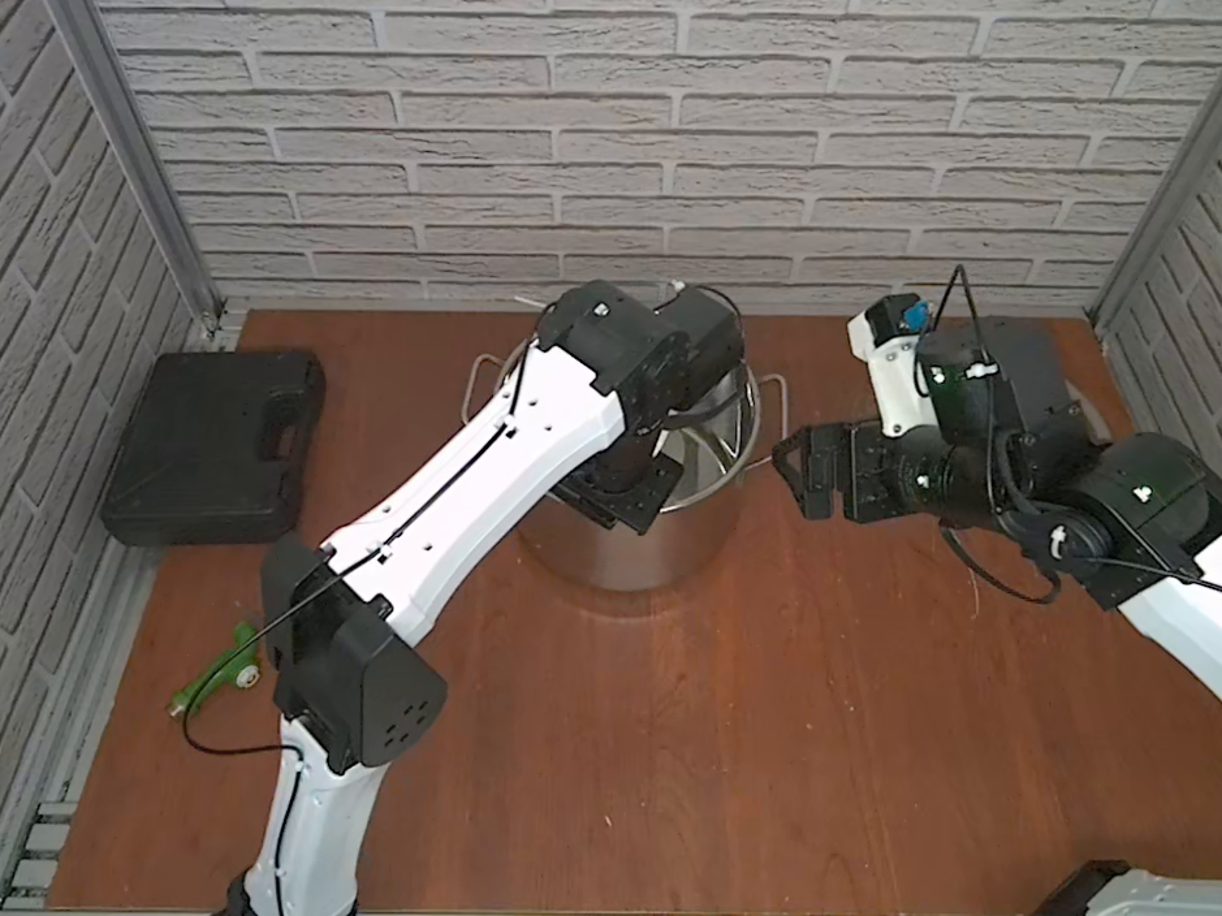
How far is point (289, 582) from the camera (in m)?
0.49
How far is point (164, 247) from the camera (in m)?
1.15
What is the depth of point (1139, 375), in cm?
121.4
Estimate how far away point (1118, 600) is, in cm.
47.5
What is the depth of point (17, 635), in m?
0.88
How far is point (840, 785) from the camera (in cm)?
85.7
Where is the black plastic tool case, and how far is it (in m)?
(215, 453), 1.012 m
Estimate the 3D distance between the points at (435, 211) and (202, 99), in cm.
28.0
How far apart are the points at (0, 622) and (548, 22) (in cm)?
77.7
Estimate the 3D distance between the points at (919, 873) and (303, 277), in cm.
97.6
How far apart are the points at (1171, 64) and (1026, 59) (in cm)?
15.5
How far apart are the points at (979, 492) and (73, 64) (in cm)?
95.5
